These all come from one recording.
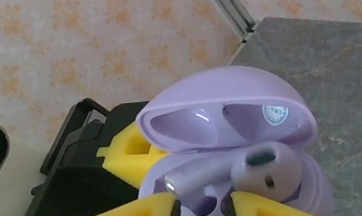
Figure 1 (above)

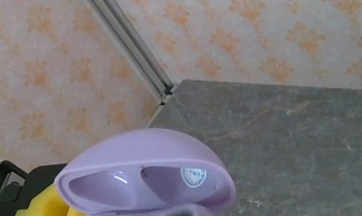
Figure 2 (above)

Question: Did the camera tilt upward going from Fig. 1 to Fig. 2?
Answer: yes

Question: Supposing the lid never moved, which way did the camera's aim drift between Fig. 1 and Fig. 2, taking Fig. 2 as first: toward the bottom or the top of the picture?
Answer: the bottom

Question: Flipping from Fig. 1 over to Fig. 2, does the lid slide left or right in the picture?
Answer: left

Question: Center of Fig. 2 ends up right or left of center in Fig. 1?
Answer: right

